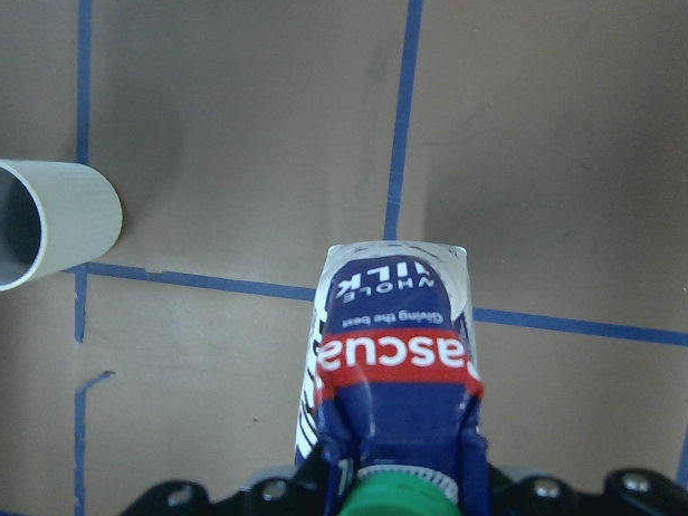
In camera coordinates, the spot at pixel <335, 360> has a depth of 13.8 centimeters.
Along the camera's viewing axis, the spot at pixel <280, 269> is 40.3 centimeters out.
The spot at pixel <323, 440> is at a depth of 13.0 centimeters.
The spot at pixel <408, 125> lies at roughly 37.4 centimeters from the camera.
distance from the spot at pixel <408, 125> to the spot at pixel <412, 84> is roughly 2.9 centimeters
